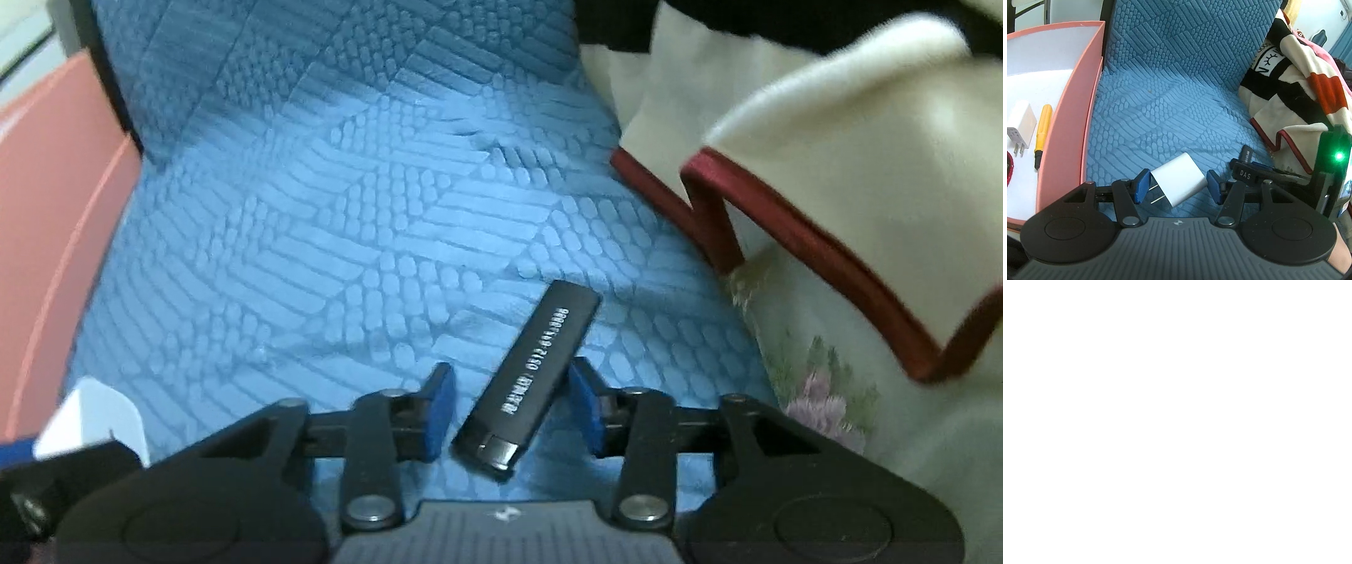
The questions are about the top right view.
Question: I want the depth gap: how far behind the yellow screwdriver at (x=1042, y=133) is the blue sofa cushion at (x=1158, y=108) in centimeters?
Answer: 13.2

Question: How far does pixel (x=1304, y=84) lie from the point of view of this shot in centimeters?
Answer: 26.5

Question: How far is it from the yellow screwdriver at (x=1042, y=133) over to the white charger at (x=1180, y=181) in centimeters?
Answer: 20.8

Question: From the camera, how far is pixel (x=1108, y=44) in centimeters?
Answer: 28.4

